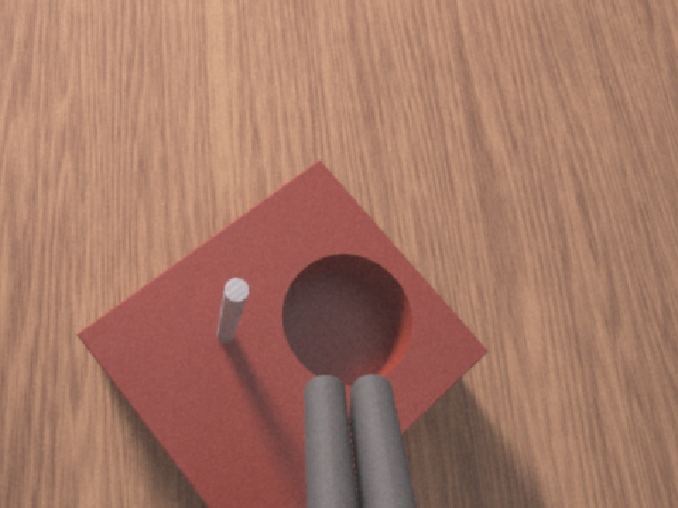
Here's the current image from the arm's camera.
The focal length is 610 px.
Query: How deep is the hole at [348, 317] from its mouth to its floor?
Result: 2.2 centimeters
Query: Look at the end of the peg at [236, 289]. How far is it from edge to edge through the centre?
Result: 0.6 centimeters
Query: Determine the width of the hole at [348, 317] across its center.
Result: 4.5 centimeters
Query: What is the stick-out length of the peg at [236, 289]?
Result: 6.0 centimeters
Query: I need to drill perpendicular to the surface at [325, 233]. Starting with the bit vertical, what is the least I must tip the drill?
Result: 0°
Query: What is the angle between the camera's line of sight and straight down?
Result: 22°
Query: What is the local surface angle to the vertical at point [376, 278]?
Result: 0°
